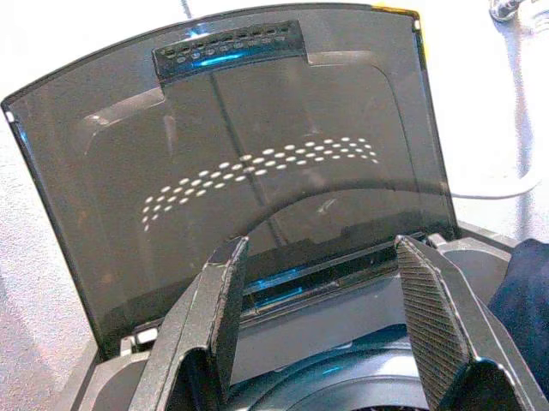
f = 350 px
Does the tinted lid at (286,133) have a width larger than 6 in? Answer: Yes
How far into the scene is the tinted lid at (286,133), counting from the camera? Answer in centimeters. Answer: 37.4 cm
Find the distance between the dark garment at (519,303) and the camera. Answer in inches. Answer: 11.7 in
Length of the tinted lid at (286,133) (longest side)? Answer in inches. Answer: 17.1 in
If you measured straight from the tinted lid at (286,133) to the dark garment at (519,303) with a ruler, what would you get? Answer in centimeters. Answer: 26.9 cm
